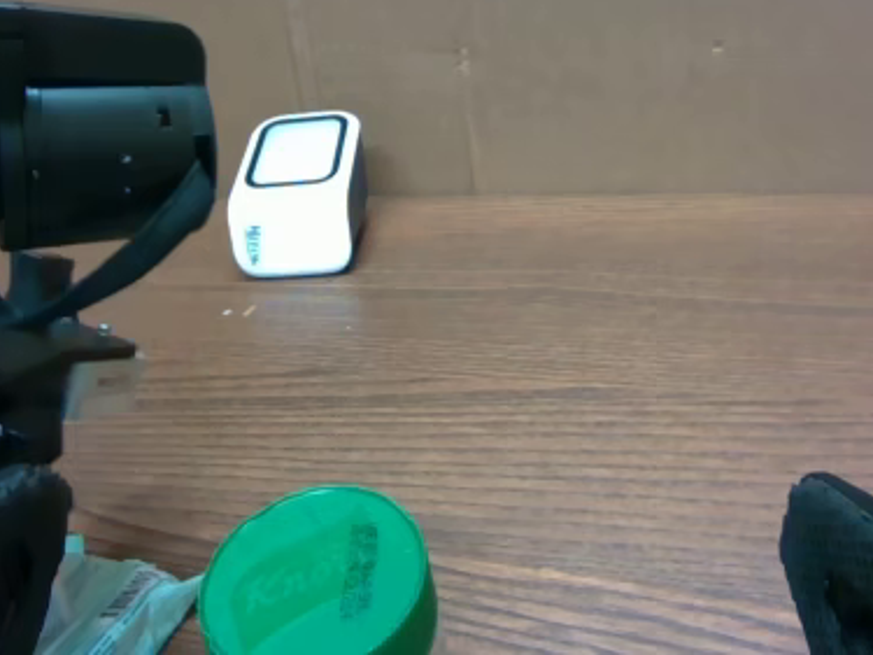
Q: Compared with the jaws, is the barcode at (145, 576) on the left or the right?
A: Hmm, left.
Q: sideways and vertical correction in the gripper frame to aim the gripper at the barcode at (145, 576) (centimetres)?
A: Go 11.5 cm to the left and 18.2 cm down.
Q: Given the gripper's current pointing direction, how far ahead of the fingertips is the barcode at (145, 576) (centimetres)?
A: Estimated 14.6 cm.
